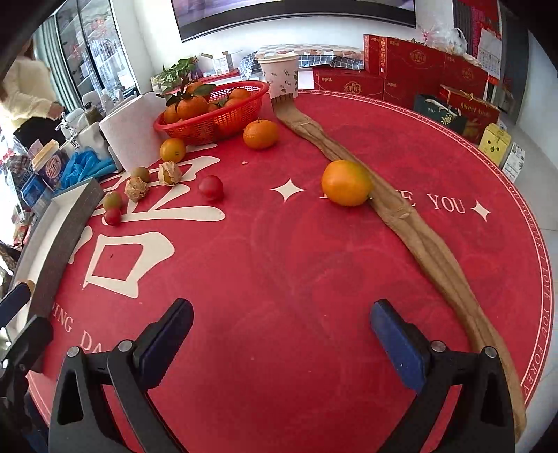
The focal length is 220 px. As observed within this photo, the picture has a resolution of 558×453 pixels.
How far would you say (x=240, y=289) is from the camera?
0.13 metres

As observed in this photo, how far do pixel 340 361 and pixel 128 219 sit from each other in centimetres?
23.9

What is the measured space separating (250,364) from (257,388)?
0.01m

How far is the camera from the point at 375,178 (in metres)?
0.17

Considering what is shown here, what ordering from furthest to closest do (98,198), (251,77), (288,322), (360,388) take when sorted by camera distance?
(251,77) → (98,198) → (288,322) → (360,388)

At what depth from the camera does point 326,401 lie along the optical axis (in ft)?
0.29

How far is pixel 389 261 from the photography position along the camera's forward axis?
130 millimetres

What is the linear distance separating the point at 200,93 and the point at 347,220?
0.26 m

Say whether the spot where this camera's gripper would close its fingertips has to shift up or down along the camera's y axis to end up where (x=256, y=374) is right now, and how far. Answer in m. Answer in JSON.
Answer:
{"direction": "down", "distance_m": 0.039}

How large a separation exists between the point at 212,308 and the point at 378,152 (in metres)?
0.22

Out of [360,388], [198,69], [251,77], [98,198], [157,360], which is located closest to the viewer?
[157,360]

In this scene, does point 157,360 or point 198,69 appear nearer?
point 157,360

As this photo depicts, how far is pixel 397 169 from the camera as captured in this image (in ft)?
0.60

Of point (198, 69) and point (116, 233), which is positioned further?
point (198, 69)

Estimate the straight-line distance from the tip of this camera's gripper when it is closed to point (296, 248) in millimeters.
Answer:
35

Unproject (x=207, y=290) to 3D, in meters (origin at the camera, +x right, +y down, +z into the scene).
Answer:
(-0.050, 0.035, 0.136)

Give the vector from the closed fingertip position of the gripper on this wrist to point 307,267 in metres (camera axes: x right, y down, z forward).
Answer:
(0.016, -0.018, 0.008)

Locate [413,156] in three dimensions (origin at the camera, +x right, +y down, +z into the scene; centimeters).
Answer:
(14.7, -9.1, 19.5)

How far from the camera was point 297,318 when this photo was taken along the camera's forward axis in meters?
0.12

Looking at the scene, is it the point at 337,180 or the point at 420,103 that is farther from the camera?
the point at 420,103

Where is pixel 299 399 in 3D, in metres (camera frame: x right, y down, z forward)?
(0.010, 0.085, 0.090)

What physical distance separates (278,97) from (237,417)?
0.34 meters

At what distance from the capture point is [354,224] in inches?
5.97

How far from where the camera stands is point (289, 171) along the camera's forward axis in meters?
0.20

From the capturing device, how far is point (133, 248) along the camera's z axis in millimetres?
169

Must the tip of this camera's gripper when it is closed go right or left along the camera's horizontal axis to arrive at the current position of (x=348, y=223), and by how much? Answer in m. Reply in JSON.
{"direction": "right", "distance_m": 0.048}

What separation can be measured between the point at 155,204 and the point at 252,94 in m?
0.23
